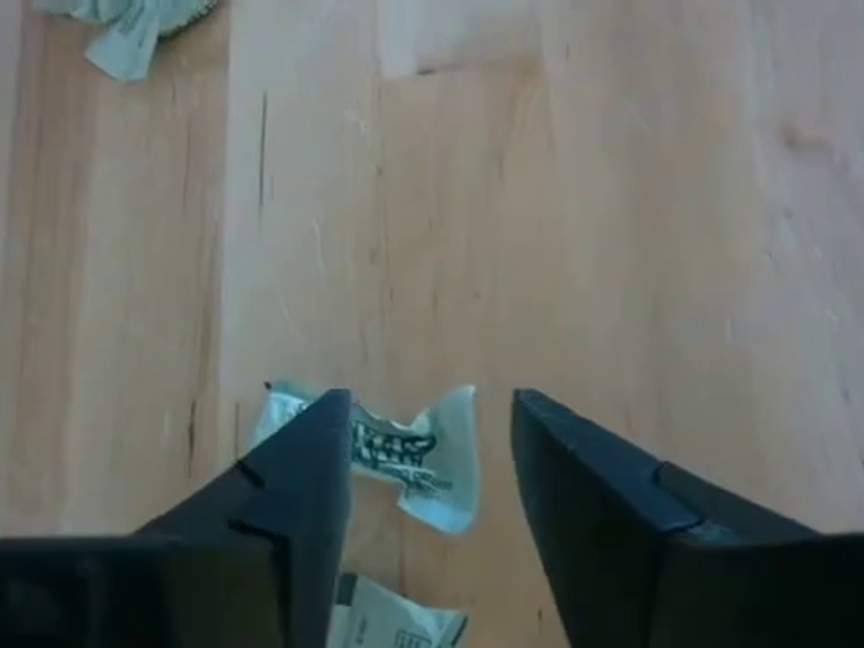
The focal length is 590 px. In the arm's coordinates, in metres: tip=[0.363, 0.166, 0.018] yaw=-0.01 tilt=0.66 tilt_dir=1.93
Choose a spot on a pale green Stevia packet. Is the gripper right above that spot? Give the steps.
Pale green Stevia packet: pixel (418, 456)
Spot straight below the gripper: (467, 429)
Offset right in the image: about -0.011 m
Offset up in the image: about -0.006 m
Image right, in the arm's axes = (cos(yaw), sin(yaw)) = (cos(-0.01), sin(-0.01)) = (1.000, -0.010)
Image up, in the arm's axes = (-sin(yaw), cos(yaw)) = (0.010, 1.000)
Move = offset right * image right + offset up * image up = -0.011 * (1.000, -0.010) + (-0.006) * (0.010, 1.000) = (-0.011, -0.006) m
New position = tip + move = (0.363, 0.166) + (-0.011, -0.006) = (0.352, 0.160) m
Distance to move = sqrt((-0.011)^2 + (-0.006)^2) = 0.013 m
Lined up (within 0.02 m)? 0.013 < 0.02, so yes
